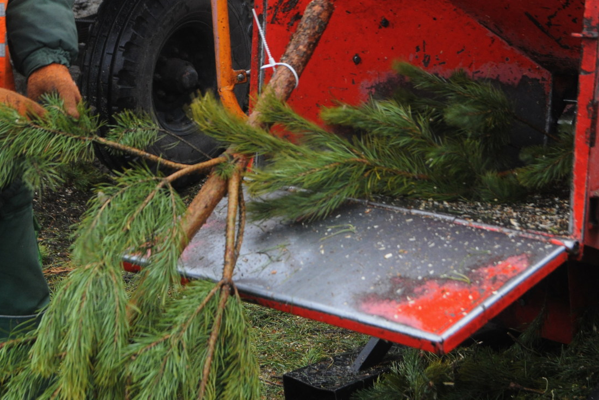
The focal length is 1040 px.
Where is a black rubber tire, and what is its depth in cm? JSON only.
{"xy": [153, 36], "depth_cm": 372.3}
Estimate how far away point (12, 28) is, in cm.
239.4
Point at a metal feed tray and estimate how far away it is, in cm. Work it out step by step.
Location: (382, 271)
Opposite edges: (128, 260), (556, 268)
Apparent size = sqrt((556 - 128)^2 + (268 - 260)^2) = 428 px
Physical size: about 79.0 cm
Distance = focal length * physical size / apparent size = 1040 * 79.0 / 428 = 192.0 cm
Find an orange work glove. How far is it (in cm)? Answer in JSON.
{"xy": [1, 99], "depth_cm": 212.7}
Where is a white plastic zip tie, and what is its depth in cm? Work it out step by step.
Location: (268, 52)
Opposite edges: (250, 9), (295, 87)
Apparent size = sqrt((295 - 250)^2 + (87 - 9)^2) = 90 px
Physical size: about 20.9 cm
Distance = focal length * physical size / apparent size = 1040 * 20.9 / 90 = 241.5 cm
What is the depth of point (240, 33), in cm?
407.3
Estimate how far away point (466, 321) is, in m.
1.733
